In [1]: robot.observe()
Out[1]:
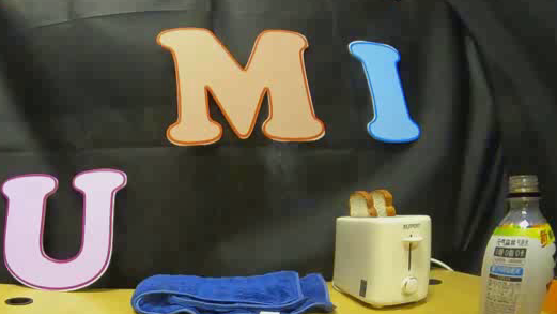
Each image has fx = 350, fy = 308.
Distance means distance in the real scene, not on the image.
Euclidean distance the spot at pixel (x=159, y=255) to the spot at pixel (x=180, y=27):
60.0 centimeters.
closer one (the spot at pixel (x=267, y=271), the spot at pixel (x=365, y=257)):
The spot at pixel (x=365, y=257).
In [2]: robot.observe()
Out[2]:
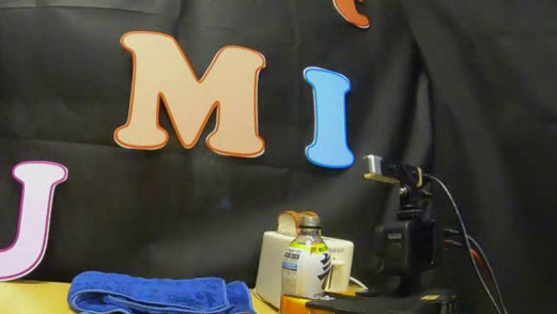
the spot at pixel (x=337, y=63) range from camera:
99.5 centimeters.
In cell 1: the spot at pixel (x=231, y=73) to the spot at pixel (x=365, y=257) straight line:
51.0 centimeters.
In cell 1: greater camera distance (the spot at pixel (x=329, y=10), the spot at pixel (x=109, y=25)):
The spot at pixel (x=329, y=10).
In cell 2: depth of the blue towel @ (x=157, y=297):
50.4 centimeters.
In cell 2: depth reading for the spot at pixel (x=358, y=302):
29.7 centimeters.
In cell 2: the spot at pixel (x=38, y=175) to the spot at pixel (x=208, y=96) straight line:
43.7 centimeters.
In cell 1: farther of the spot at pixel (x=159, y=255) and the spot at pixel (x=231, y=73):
The spot at pixel (x=231, y=73).
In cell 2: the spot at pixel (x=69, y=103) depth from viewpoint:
62.5 centimeters.
